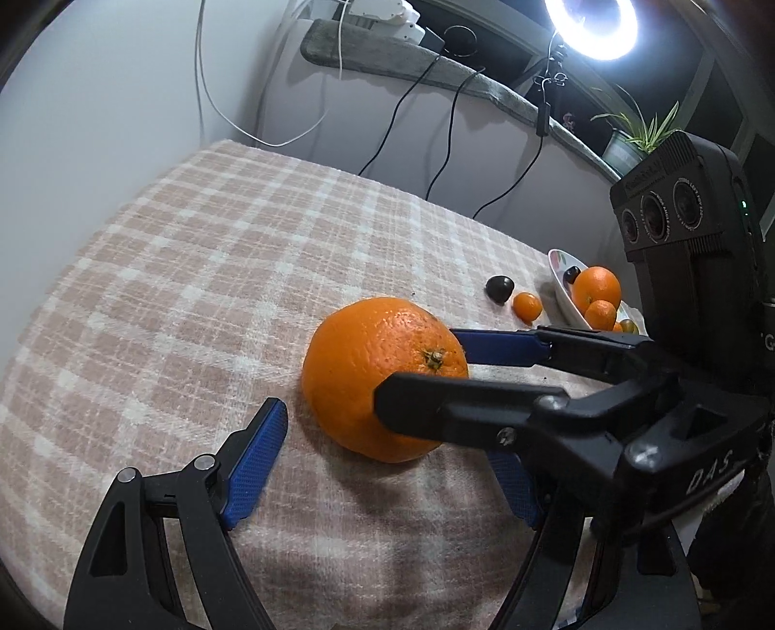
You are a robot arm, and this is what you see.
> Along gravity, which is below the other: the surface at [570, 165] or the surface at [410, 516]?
The surface at [410, 516].
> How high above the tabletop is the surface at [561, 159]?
13.8 cm.
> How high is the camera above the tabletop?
13.2 cm.
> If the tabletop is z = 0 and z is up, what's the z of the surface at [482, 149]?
6.8 cm.
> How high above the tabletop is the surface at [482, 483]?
0.0 cm.
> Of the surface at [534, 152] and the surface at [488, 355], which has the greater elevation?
The surface at [534, 152].
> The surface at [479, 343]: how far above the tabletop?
3.6 cm.
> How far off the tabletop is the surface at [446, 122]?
8.4 cm.
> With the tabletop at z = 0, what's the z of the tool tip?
1.8 cm.
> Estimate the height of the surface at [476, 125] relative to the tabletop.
10.4 cm.
